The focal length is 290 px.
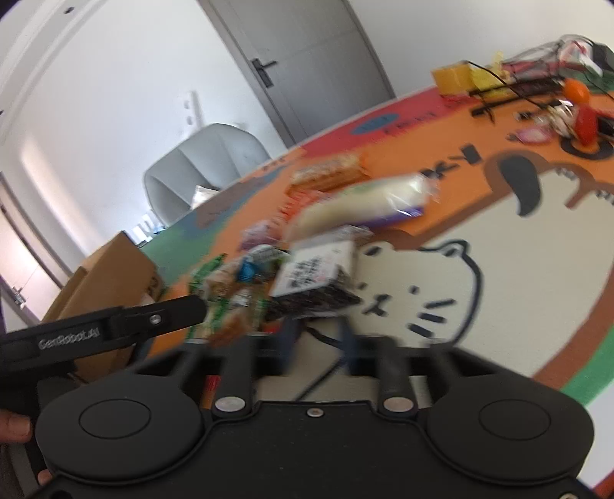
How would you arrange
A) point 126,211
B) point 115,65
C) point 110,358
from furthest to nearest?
point 126,211 → point 115,65 → point 110,358

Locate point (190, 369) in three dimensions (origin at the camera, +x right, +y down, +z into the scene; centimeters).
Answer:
(-3.5, 3.3, 7.0)

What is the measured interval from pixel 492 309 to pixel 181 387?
0.148 meters

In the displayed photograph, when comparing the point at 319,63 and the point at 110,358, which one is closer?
the point at 110,358

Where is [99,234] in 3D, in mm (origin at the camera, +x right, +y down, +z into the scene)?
(-1994, -171, 2094)

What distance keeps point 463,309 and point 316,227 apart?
0.451ft

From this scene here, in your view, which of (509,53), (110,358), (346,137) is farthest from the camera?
(509,53)

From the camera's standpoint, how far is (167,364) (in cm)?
7.6

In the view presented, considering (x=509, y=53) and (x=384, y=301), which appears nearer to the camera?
(x=384, y=301)

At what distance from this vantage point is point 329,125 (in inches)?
74.29

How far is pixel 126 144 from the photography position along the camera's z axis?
1723mm

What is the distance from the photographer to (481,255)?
0.162m

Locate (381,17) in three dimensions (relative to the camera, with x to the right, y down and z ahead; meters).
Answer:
(0.371, -1.316, 1.164)

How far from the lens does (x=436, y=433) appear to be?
4.5 centimetres

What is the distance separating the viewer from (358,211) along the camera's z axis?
225 millimetres

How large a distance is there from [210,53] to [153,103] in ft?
1.761

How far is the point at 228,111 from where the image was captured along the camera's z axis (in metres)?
1.741

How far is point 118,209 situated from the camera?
199.9cm

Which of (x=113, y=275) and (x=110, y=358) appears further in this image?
(x=113, y=275)

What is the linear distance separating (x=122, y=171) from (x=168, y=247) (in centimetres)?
192.2

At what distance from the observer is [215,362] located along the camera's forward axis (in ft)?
0.279

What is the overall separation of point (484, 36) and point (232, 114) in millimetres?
1628

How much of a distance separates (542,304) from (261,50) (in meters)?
2.033
